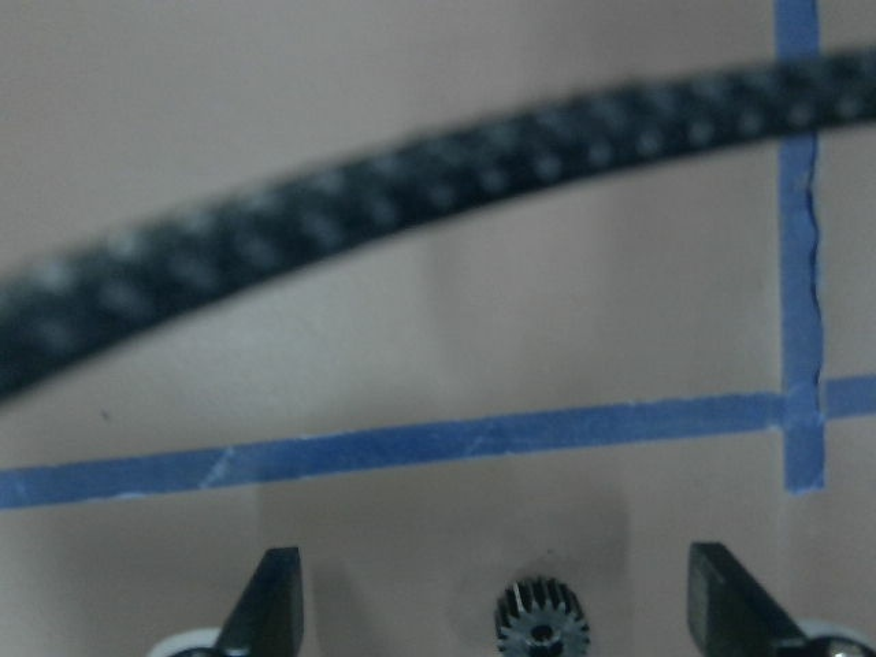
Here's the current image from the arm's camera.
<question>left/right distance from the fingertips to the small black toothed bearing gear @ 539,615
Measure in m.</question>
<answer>0.011 metres right</answer>
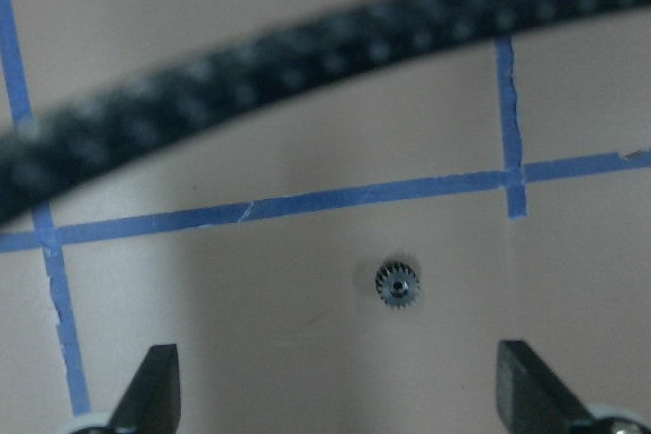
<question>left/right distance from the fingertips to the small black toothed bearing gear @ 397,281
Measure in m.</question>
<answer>0.040 metres right</answer>
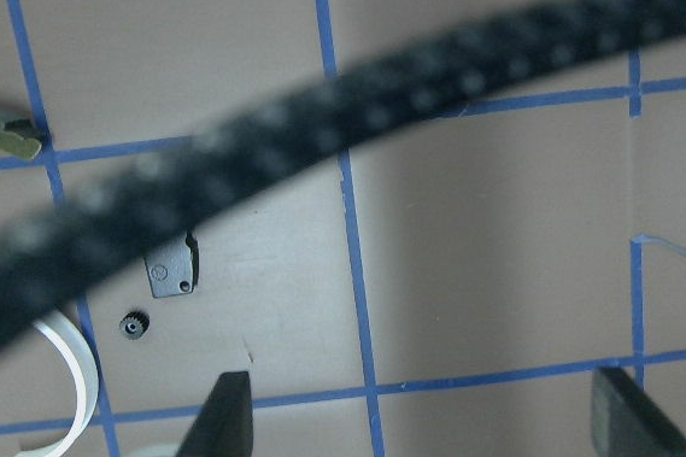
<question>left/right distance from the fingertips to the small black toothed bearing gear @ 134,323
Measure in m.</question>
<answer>0.223 metres left</answer>
